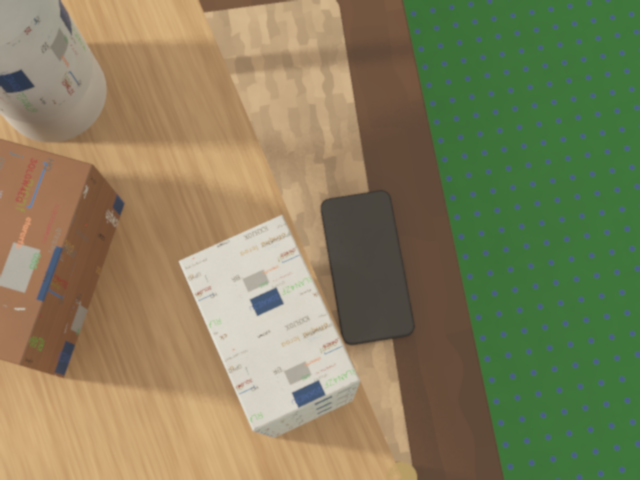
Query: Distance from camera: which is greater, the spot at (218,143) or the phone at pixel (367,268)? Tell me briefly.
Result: The phone at pixel (367,268) is the farther one.
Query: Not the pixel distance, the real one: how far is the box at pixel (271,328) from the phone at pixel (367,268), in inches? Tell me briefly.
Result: They're about 19.9 inches apart.
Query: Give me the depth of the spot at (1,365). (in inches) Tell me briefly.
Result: Its depth is about 24.5 inches.
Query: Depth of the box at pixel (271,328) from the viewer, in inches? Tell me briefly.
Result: The box at pixel (271,328) sits about 18.0 inches away.
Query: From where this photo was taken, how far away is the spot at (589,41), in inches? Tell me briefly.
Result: Close to 69.6 inches.
